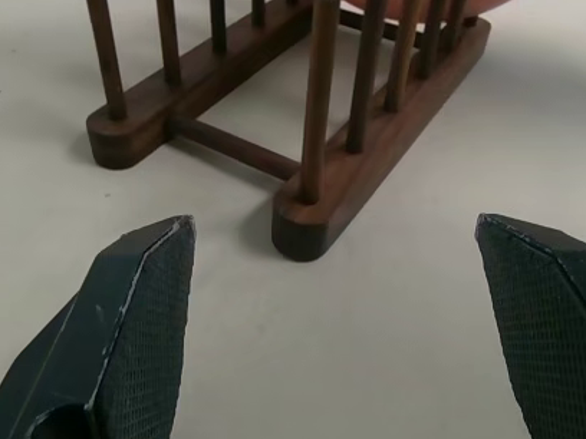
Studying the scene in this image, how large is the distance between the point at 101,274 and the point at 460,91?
0.861 feet

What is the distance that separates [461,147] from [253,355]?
0.482 ft

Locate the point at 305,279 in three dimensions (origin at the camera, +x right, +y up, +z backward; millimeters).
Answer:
(4, -21, -202)

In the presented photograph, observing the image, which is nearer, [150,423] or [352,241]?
[150,423]

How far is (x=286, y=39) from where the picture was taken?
32.0 cm

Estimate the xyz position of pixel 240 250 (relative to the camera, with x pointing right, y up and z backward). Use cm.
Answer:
(-1.9, -1.1, -21.0)

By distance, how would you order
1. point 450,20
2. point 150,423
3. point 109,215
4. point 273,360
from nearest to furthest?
point 150,423
point 273,360
point 109,215
point 450,20

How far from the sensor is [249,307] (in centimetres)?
19.1

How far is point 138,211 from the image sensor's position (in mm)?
222

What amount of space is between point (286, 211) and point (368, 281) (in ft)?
0.125

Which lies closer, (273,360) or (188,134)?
(273,360)

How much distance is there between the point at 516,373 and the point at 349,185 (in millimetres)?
131

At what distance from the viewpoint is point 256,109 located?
0.279m

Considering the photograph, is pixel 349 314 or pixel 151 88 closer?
pixel 349 314

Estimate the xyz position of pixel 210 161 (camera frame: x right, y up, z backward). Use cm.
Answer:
(-3.6, 2.6, -24.7)

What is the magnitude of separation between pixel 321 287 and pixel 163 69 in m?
0.137

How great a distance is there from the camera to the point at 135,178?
236 mm

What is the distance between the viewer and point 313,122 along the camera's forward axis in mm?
184

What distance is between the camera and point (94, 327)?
0.067 meters

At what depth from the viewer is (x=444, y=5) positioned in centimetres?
25.9

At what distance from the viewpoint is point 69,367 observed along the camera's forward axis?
0.063 m

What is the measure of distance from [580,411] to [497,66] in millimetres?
283

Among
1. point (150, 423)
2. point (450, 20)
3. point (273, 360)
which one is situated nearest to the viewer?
point (150, 423)
